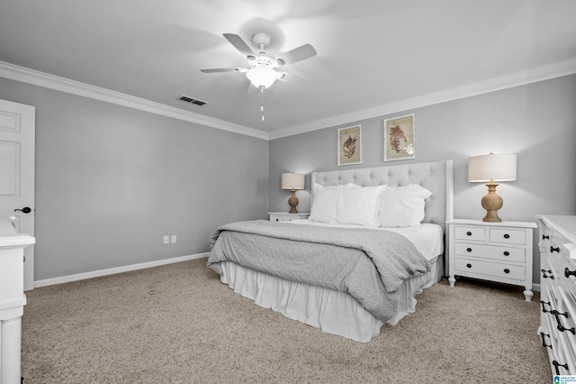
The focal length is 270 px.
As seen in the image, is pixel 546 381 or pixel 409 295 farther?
pixel 409 295

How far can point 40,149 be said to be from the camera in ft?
9.73

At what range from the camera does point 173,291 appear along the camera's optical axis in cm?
280

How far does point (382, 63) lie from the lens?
269cm

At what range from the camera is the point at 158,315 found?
7.29 feet

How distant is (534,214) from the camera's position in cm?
281

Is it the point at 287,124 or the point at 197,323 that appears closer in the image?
the point at 197,323

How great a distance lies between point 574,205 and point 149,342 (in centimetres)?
388

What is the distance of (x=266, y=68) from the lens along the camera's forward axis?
2281 mm

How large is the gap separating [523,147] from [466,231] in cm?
108

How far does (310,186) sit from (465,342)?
3321 mm

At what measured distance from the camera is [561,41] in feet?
7.52

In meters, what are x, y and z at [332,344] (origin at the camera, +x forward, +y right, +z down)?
(1.77, 0.29, 1.01)

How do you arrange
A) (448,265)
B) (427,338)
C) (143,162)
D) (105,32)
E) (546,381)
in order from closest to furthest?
(546,381) < (427,338) < (105,32) < (448,265) < (143,162)

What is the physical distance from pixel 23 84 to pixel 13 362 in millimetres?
3266

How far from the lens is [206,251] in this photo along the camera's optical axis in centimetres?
448

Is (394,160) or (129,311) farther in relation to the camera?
(394,160)

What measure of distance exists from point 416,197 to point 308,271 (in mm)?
1854

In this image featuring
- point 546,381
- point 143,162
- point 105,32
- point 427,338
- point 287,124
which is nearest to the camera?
point 546,381

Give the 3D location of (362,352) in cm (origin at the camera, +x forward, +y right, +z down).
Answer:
(167, 46, 100)

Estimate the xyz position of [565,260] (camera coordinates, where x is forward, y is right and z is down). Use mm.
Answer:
(1065, 1102, 273)

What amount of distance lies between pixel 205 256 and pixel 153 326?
2.42 metres

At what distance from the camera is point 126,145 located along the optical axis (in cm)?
362
